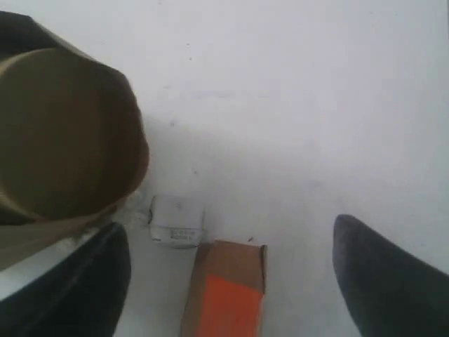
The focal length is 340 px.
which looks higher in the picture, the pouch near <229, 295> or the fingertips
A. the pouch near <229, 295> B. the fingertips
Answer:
B
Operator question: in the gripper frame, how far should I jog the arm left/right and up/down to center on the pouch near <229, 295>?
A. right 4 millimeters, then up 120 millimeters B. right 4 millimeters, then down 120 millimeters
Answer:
B
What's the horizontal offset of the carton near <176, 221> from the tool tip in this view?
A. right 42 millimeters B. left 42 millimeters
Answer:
B
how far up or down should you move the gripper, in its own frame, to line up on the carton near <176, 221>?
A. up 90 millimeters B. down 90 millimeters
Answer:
B
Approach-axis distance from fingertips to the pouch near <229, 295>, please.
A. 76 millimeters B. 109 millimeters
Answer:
B
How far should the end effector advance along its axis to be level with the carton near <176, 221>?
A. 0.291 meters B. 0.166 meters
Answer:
B
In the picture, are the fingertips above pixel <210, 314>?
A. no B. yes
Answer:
B
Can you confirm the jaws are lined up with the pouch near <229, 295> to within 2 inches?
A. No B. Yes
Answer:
A
